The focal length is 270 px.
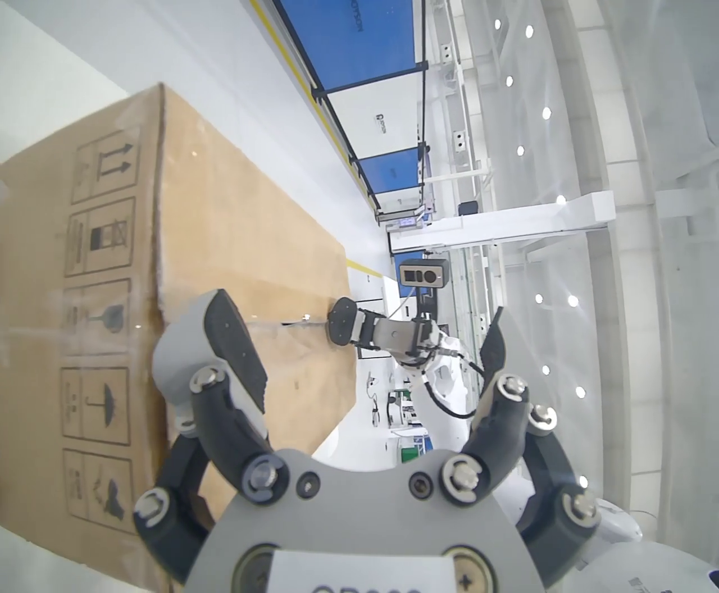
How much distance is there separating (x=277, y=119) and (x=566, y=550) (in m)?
2.276

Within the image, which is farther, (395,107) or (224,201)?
(395,107)

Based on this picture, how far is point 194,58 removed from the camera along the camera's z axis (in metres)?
1.110

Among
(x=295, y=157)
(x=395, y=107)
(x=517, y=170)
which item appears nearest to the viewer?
(x=295, y=157)

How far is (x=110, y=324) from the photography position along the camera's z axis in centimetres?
11.1

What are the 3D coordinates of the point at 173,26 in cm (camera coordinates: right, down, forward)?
(-77.9, -110.8, 98.9)

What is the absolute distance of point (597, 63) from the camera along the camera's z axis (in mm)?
4105

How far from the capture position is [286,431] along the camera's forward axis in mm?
214

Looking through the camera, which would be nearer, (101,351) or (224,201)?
(101,351)

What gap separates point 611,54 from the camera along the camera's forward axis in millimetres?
4038

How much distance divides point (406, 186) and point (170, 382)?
485.6 centimetres

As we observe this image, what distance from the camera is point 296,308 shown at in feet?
0.818

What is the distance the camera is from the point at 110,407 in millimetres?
107

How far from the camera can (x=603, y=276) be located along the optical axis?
4598mm

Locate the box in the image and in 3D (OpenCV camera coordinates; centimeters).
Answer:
(113, 270), at (-11.1, -1.2, 11.4)

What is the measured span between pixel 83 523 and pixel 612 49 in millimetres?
7429

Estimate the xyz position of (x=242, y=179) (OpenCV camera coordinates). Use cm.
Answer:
(-8.2, -8.1, 18.0)

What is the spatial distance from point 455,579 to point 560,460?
47 mm
